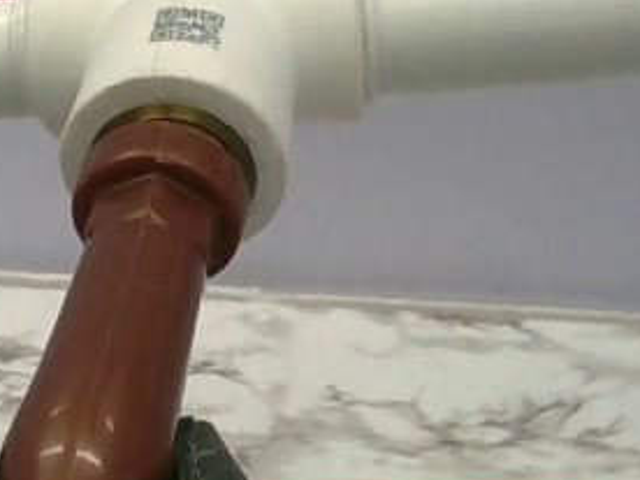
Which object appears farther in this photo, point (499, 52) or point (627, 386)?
point (627, 386)

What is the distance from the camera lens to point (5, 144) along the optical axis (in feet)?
2.30

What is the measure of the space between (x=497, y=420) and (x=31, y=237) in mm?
368

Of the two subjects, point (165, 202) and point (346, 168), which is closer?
point (165, 202)

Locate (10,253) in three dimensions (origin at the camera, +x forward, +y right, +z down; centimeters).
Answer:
(77.3, -24.6, 1.0)

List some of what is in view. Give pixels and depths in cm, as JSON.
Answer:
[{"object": "copper-coloured faucet", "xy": [117, 358], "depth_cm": 12.3}]

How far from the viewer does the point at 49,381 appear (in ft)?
0.39

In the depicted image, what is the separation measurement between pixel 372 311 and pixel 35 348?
23.9 cm

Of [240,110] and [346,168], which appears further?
[346,168]

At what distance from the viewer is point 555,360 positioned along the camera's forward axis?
66.3 centimetres

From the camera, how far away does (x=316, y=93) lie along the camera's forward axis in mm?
178

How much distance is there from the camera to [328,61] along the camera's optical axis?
17.5 centimetres

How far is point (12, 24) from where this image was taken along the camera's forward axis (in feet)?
0.59

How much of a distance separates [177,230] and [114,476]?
4.3 cm

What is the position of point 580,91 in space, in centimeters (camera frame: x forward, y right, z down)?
(61.6, 14.2, -8.2)

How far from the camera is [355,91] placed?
0.18m

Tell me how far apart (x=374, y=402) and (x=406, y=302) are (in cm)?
9.9

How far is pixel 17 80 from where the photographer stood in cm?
18.2
